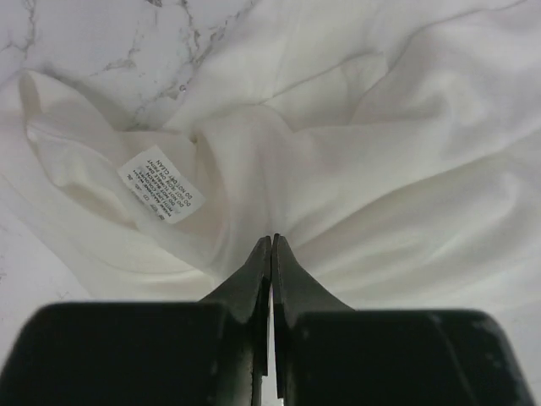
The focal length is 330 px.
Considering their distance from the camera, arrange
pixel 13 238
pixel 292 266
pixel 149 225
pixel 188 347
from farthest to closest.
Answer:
pixel 13 238
pixel 149 225
pixel 292 266
pixel 188 347

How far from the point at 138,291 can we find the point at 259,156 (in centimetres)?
10.7

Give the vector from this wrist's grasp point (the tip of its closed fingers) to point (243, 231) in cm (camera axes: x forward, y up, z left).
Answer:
(2.7, 0.4, 1.5)

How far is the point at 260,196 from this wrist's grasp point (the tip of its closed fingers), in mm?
36

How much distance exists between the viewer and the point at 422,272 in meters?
0.191

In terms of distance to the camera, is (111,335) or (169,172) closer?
(111,335)

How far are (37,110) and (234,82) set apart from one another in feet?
0.335

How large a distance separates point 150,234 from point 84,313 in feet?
0.491

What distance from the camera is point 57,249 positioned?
191 millimetres

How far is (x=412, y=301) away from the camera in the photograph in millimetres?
198

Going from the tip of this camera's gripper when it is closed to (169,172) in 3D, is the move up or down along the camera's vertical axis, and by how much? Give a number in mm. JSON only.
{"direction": "up", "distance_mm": 36}

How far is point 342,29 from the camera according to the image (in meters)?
0.175

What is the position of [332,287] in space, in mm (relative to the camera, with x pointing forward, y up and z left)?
(189, -47, -33)

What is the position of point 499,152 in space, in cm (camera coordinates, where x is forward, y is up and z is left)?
(18.9, 3.0, -12.9)

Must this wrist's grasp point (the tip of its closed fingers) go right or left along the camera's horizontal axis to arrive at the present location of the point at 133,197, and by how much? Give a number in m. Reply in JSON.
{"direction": "left", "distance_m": 0.073}

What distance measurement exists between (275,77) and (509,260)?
17.3 centimetres

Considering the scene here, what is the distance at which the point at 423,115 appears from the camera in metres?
0.174

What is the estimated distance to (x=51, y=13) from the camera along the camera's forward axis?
0.167m

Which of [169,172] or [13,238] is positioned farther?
[13,238]

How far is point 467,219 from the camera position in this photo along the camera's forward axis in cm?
18.3

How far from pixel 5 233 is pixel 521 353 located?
362mm

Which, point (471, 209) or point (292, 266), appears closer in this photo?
point (292, 266)

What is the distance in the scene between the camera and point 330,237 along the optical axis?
0.595ft

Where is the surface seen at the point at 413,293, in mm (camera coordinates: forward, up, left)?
(196, -53, -82)

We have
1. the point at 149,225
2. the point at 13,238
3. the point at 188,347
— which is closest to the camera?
the point at 188,347

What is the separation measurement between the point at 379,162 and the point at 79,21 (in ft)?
0.563

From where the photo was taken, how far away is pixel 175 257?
0.182 meters
